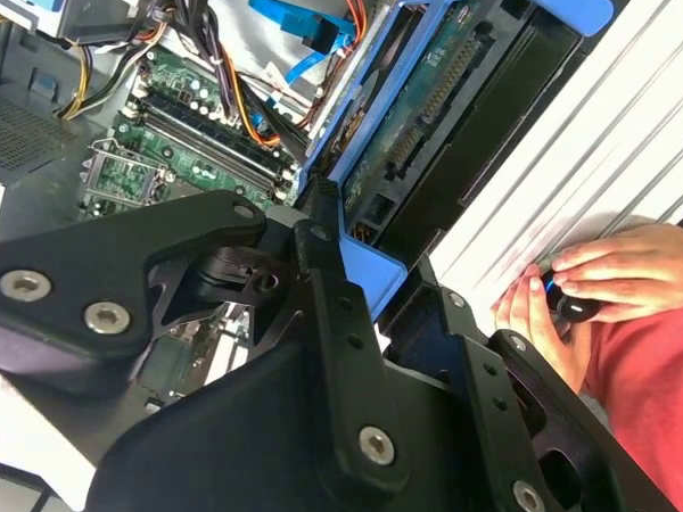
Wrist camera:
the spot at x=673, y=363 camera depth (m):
0.61
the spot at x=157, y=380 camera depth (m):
0.41
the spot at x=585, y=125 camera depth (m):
0.43
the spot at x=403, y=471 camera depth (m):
0.06
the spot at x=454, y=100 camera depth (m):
0.11
